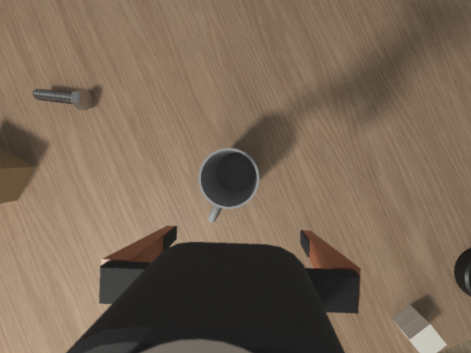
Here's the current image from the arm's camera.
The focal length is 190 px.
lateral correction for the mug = left
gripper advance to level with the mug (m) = 0.179
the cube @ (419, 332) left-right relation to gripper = right
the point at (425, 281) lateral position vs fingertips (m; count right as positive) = 0.311
